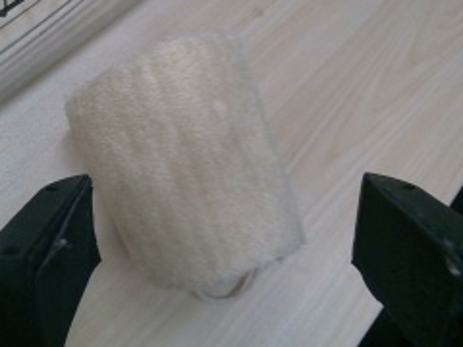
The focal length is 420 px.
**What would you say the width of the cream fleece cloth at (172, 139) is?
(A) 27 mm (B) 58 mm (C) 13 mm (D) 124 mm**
(B)

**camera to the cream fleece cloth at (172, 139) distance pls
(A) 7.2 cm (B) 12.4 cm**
(B)

